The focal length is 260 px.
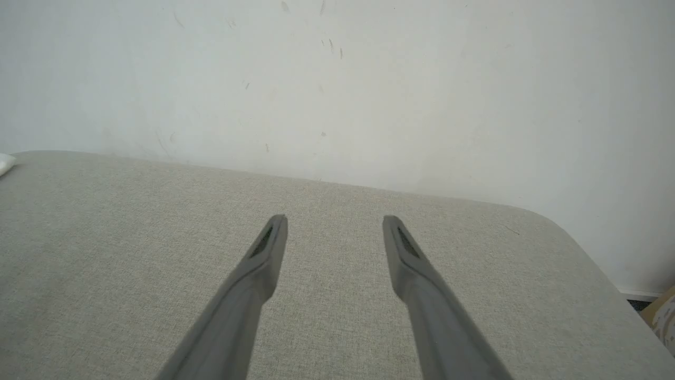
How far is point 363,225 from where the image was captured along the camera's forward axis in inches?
13.82

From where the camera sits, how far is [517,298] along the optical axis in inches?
10.74

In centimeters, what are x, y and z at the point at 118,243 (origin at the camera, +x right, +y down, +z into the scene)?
(-24.0, 5.8, 28.2)

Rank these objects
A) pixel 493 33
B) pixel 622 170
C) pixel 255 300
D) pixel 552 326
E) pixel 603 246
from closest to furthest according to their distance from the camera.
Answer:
pixel 255 300
pixel 552 326
pixel 493 33
pixel 622 170
pixel 603 246

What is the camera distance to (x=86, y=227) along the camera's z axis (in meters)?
0.299

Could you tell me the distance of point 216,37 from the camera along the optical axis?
0.460 m

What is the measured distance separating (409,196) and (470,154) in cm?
17.5

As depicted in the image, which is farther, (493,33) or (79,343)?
(493,33)

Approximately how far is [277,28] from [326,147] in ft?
0.759

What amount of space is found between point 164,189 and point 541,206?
0.719 metres

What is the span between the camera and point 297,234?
32.0cm

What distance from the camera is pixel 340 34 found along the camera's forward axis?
1.405 ft

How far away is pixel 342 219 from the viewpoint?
357mm

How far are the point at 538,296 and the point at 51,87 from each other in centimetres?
99.0

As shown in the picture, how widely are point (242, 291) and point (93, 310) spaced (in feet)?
0.807

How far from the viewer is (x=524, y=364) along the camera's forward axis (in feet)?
0.704

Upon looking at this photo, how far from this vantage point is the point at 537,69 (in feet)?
1.349

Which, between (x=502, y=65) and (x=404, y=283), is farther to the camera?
(x=502, y=65)

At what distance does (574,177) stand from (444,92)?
32.5 cm

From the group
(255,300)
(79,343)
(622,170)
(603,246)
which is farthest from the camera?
(603,246)

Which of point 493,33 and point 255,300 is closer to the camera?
point 255,300

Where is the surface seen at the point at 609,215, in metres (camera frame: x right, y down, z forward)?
(0.597, 0.054, 0.537)

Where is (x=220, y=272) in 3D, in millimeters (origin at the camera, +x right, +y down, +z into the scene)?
(-116, 83, 263)
